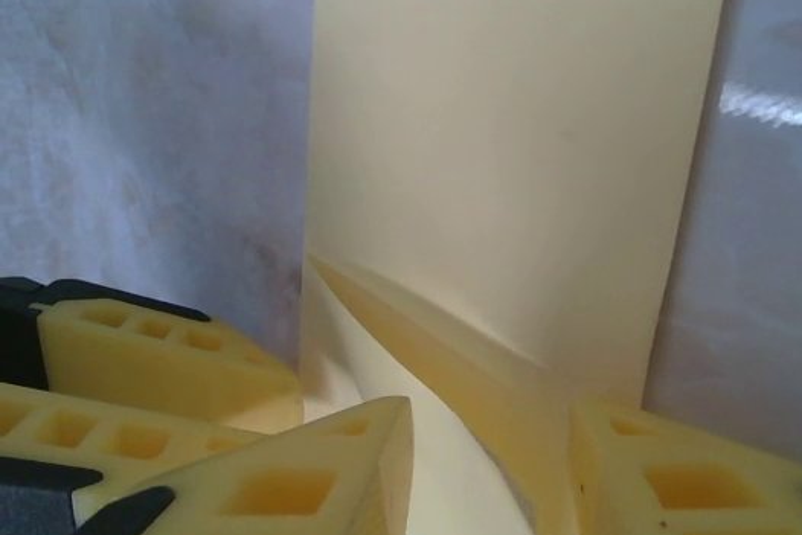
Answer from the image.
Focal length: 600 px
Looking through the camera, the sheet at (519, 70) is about 10 centimetres away.
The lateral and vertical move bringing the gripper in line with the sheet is 0 centimetres to the right and 5 centimetres up.
